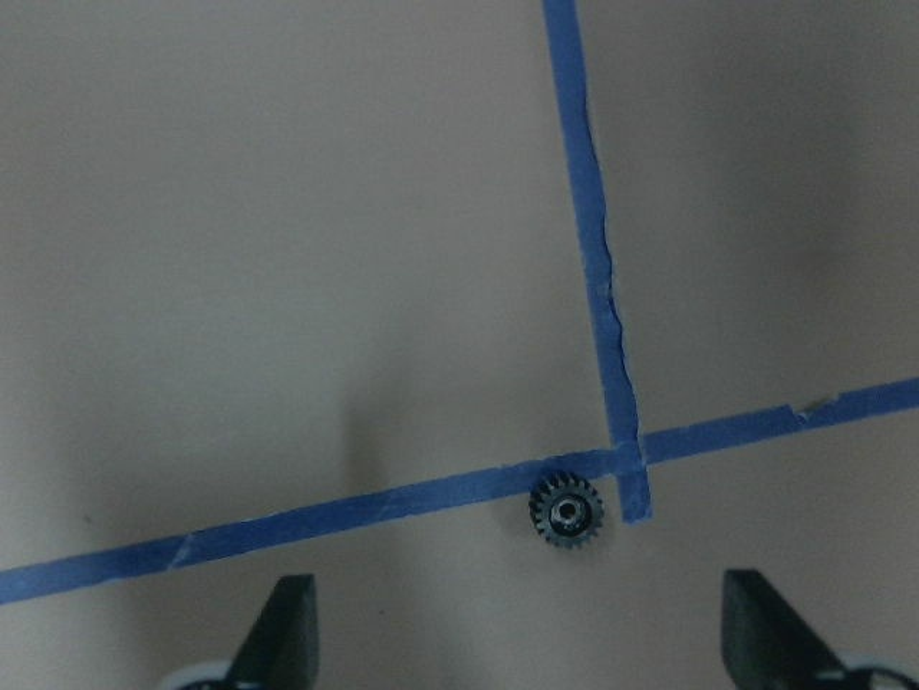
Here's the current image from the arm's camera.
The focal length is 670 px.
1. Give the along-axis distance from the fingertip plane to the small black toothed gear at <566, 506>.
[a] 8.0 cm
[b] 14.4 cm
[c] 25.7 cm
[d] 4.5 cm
d
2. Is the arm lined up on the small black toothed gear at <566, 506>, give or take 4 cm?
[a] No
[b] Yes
b
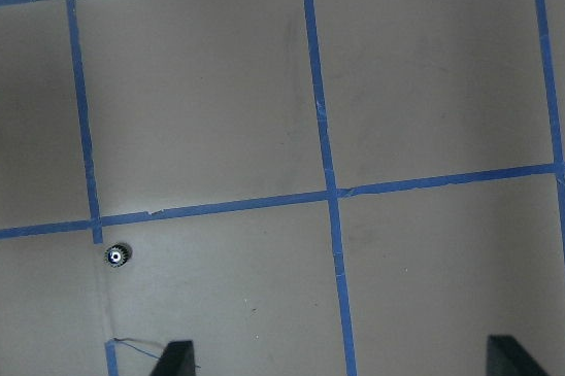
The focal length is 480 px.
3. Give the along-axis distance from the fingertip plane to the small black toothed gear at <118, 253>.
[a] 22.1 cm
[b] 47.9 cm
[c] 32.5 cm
c
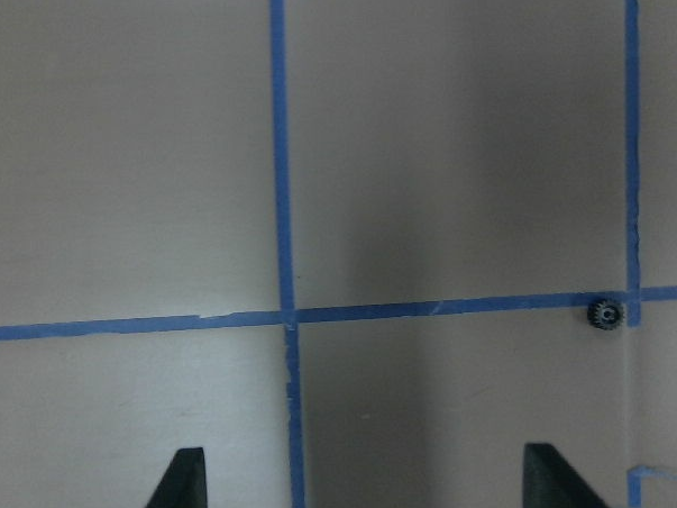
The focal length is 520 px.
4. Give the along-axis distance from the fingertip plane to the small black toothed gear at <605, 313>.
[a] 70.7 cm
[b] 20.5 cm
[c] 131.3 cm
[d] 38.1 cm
b
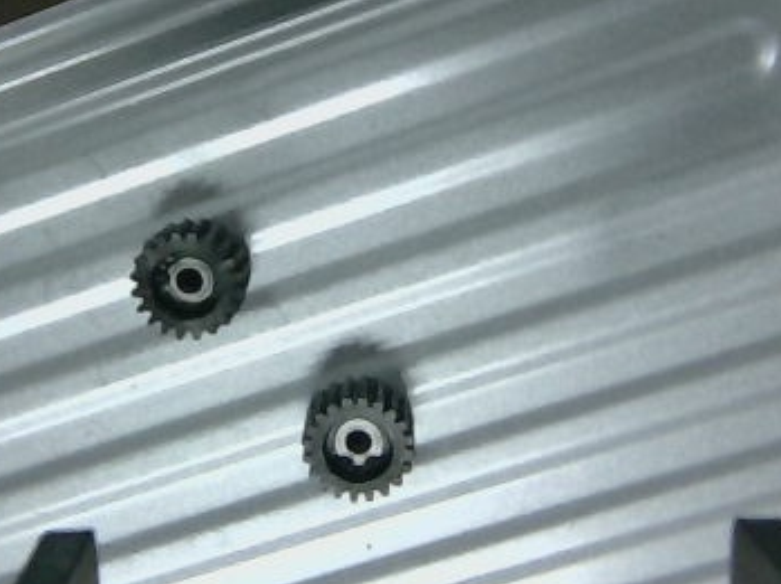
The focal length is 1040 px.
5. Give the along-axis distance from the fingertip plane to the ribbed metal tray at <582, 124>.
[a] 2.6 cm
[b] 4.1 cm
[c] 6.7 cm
b
